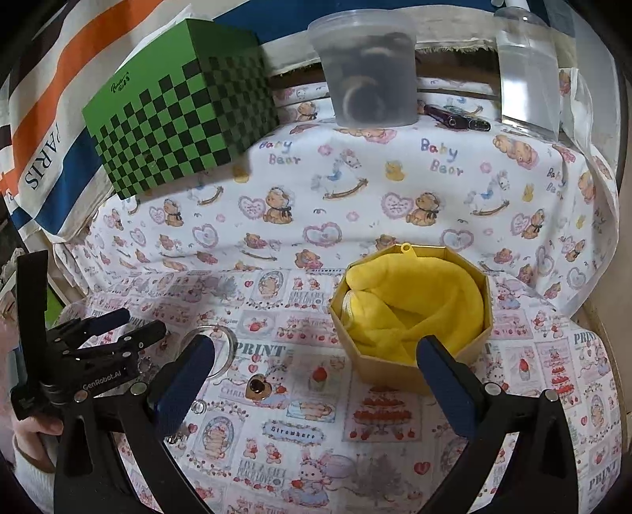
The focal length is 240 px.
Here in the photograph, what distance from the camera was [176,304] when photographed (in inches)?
10.22

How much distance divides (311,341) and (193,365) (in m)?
0.133

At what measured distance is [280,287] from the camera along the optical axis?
0.255 meters

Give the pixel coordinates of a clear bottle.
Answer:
(529, 75)

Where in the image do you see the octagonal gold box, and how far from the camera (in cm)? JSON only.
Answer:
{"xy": [399, 370], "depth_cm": 13.2}

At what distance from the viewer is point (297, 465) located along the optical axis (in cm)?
12.3

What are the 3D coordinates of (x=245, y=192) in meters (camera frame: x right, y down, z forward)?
(-0.066, -0.068, 0.211)

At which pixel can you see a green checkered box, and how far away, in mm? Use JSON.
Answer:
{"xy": [178, 115], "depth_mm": 141}

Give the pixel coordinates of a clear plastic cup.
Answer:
[367,71]

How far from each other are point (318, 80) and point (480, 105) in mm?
197

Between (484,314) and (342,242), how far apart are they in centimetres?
14.5

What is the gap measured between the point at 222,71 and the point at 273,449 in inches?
11.45

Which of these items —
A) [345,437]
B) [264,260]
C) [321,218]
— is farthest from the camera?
[264,260]

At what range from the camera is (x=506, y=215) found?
16.8 cm

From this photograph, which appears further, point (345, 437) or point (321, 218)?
point (321, 218)

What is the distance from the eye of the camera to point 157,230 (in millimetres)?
262

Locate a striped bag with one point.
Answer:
[44,131]

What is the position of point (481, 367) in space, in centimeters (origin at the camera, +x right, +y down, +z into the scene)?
(12.7, 7.7, 14.2)

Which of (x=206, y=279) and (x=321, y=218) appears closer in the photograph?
(x=321, y=218)

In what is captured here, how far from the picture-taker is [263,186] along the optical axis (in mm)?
205

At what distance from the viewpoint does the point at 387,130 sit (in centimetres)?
16.2

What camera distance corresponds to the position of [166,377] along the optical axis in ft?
0.217
